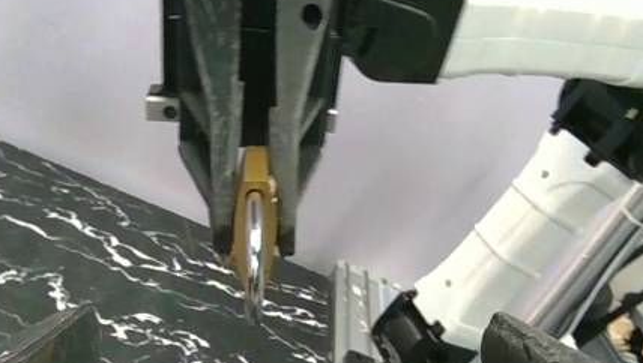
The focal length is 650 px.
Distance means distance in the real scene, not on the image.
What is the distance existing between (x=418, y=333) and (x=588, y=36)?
27.6 centimetres

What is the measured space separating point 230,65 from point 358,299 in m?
0.655

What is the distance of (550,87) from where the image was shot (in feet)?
2.609

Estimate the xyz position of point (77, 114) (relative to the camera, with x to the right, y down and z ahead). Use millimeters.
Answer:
(-304, -82, 806)

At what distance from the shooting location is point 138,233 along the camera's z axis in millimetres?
748

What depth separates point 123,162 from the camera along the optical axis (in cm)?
82.6

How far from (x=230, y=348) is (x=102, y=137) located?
33.8 cm

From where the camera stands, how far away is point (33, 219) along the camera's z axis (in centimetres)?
67.8

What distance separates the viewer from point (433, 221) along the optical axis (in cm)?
86.9

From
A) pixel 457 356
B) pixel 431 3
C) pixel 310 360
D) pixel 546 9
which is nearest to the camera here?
pixel 431 3

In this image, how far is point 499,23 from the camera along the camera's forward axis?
0.387 metres

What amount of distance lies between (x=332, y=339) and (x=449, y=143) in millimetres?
286

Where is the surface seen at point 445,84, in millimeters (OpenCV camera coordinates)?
(147, -113, 796)

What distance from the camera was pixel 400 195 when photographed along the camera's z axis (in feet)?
2.802

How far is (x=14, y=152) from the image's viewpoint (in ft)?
2.535

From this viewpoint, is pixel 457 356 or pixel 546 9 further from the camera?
pixel 457 356

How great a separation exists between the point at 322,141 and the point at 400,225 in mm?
612

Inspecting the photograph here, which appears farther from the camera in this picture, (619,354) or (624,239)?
(619,354)

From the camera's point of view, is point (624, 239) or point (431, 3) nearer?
point (431, 3)

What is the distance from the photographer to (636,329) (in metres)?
2.828

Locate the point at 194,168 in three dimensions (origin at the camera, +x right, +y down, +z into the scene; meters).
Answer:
(-0.048, -0.004, 0.247)

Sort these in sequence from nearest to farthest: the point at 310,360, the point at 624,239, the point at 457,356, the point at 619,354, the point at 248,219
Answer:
the point at 248,219, the point at 457,356, the point at 310,360, the point at 624,239, the point at 619,354

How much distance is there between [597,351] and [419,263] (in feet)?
6.706
